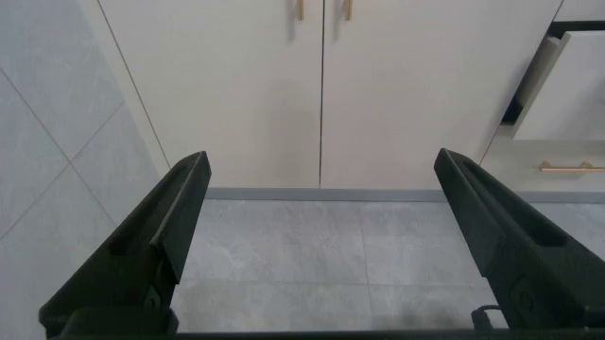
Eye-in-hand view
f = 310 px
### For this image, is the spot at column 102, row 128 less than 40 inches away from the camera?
yes

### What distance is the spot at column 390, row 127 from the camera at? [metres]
approx. 0.726 metres

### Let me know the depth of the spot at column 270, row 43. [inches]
approx. 23.3 inches

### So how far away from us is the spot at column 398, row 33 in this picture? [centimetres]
approx. 56.6 centimetres

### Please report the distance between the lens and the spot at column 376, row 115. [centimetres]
approx. 70.3 centimetres

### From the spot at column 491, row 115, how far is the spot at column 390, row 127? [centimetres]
approx. 22.0 centimetres

